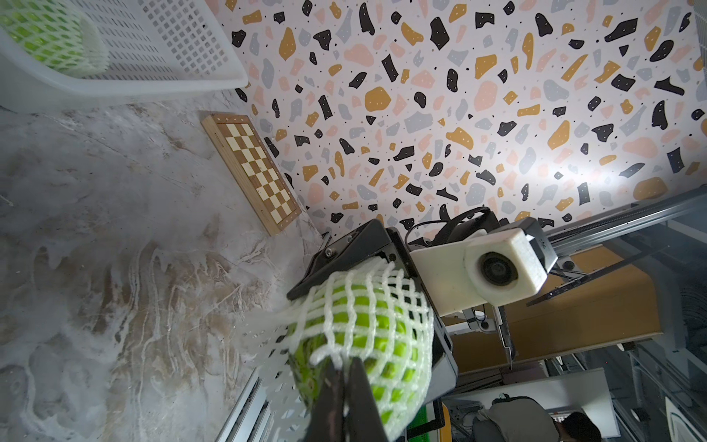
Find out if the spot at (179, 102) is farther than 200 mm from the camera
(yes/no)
yes
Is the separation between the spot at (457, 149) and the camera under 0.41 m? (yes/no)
no
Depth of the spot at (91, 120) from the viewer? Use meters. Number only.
0.299
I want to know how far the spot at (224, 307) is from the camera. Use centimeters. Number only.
36.6
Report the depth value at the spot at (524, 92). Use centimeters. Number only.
58.6
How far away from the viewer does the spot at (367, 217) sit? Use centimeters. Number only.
75.1
